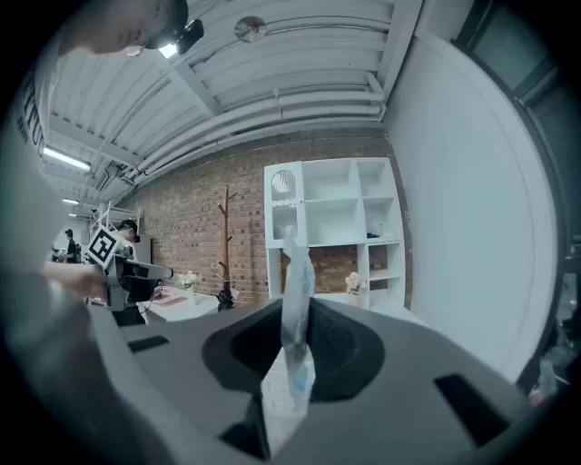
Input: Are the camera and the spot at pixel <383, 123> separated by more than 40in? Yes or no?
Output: Yes.
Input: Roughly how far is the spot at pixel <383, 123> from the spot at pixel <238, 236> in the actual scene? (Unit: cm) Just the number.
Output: 217.0
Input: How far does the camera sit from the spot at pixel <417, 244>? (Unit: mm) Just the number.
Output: 1021
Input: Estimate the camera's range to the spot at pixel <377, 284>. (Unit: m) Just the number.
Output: 1.064
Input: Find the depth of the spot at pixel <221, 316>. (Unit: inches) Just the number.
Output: 2.6
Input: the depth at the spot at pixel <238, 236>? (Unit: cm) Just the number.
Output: 136.4
